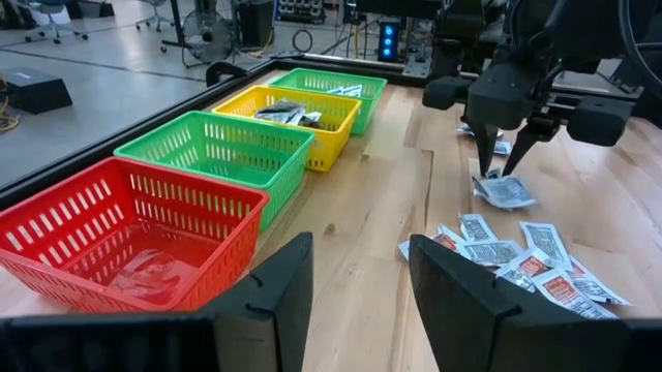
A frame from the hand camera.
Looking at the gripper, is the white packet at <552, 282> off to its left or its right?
Right
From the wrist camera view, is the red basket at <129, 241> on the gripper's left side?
Yes
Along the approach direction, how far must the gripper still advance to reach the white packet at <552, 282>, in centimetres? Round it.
About 13 cm
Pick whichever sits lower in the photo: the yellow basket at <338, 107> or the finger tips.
The finger tips
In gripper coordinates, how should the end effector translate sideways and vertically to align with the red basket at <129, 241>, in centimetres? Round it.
19 cm to the left / 9 cm down
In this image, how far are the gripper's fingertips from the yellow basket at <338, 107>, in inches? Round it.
About 16 in
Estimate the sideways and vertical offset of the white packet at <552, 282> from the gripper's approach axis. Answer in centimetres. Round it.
17 cm to the right / 11 cm down
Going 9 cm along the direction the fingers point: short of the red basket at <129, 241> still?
Yes
